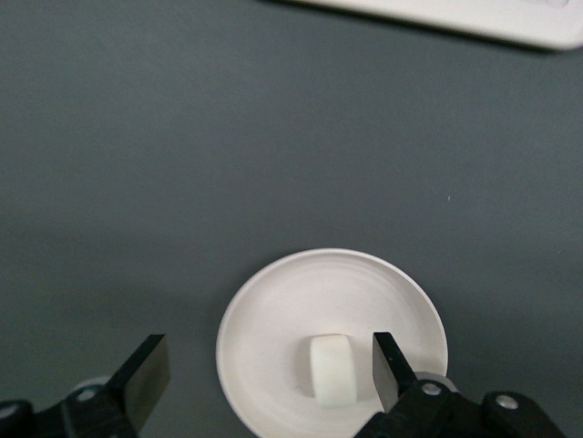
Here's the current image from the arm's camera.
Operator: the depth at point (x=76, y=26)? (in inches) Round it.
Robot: 12 inches
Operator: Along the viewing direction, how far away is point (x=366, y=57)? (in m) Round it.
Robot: 0.29 metres
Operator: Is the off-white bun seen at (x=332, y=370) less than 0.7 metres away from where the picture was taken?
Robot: Yes
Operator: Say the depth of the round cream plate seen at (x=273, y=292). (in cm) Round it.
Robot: 31 centimetres
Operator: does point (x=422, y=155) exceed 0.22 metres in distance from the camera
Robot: Yes
